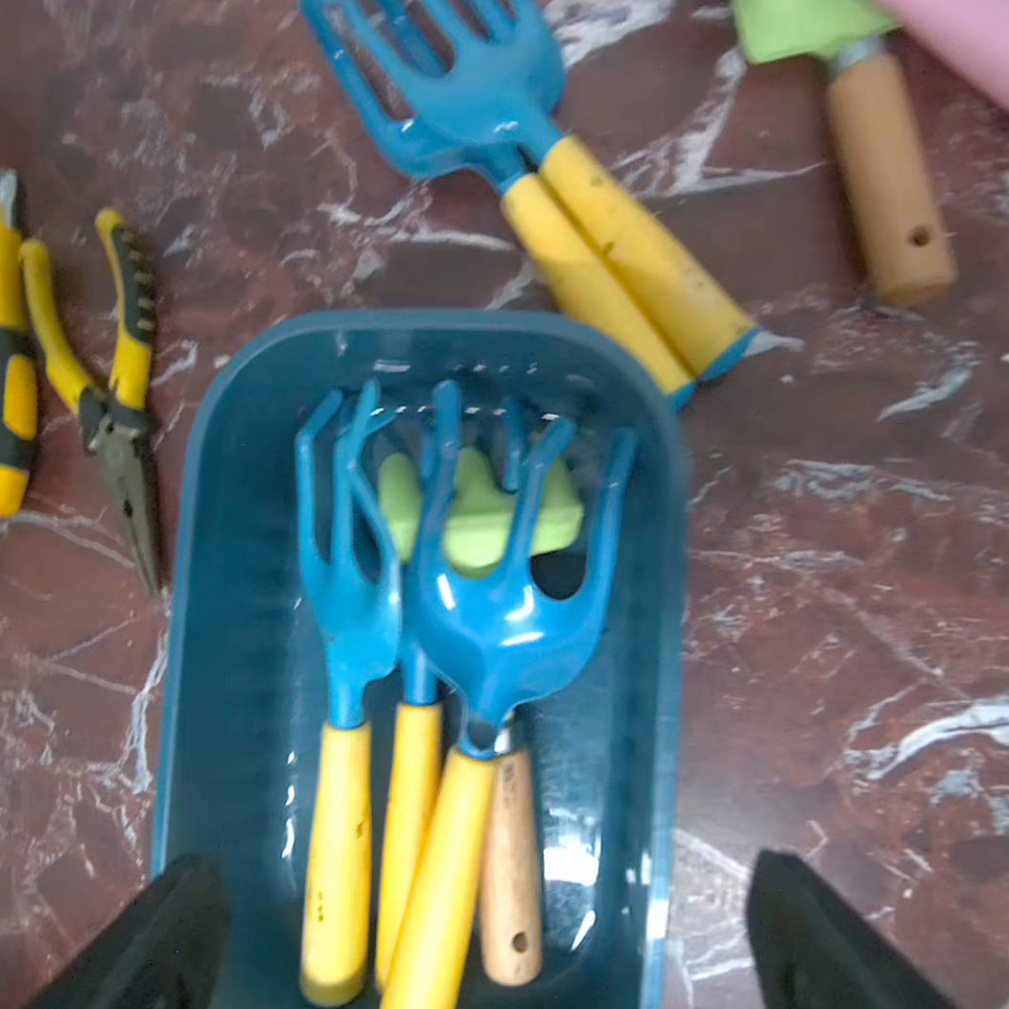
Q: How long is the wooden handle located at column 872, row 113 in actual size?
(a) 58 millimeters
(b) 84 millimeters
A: b
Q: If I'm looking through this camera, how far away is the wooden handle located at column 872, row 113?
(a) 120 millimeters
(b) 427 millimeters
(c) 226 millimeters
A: c
